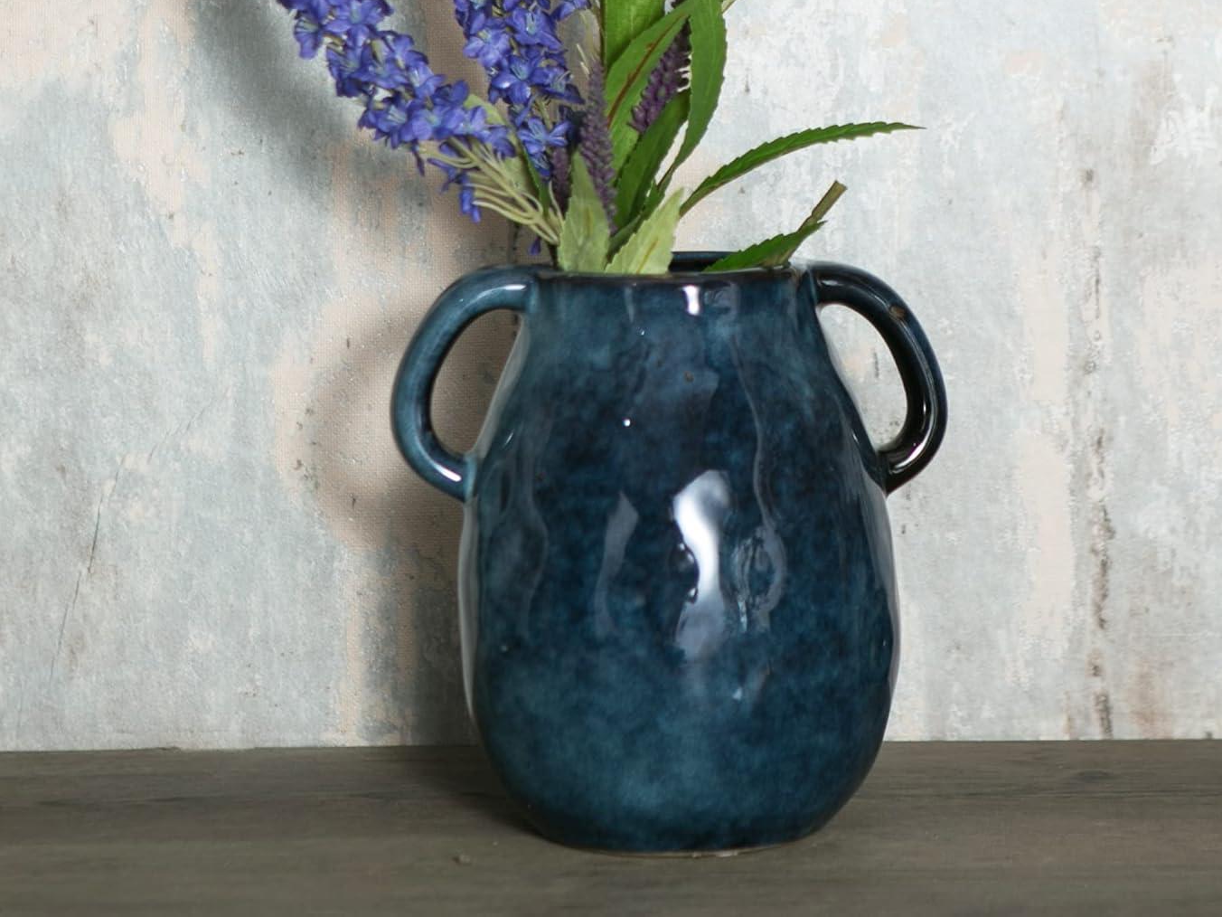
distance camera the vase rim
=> 90.5 cm
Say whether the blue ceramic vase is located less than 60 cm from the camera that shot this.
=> nope
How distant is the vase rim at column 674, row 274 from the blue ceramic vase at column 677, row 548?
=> 9.6 cm
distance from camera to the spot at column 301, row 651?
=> 105.4 cm
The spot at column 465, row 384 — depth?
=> 104.5 cm
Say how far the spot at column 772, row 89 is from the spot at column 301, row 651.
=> 29.5 cm
